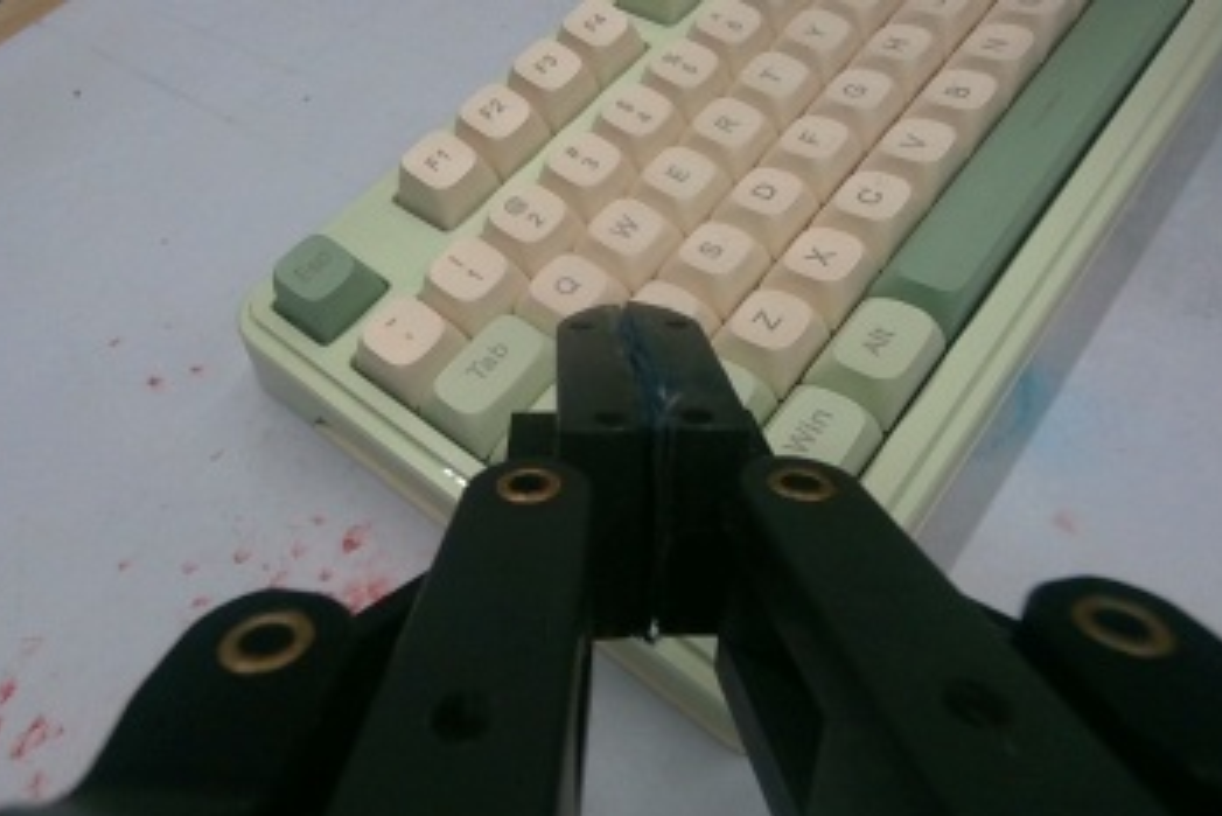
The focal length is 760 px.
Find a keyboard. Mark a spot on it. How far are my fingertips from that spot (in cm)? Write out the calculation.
Where the fingertips would meet: pixel (615, 387), depth: about 10.8 cm
Keyboard: pixel (835, 173), depth: about 16.2 cm
Forward = object depth - fingertip depth = 16.2 - 10.8 = 5.4 cm
Right of the fingertips: about 5.0 cm
Down from the fingertips: about -4.8 cm
Total distance = sqrt(forward^2 + right^2 + down^2) = sqrt(5.4^2 + 5.0^2 + (-4.8)^2) = 8.8 cm
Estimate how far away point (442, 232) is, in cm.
17.2
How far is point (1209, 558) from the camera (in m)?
0.135
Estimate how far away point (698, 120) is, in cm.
17.2
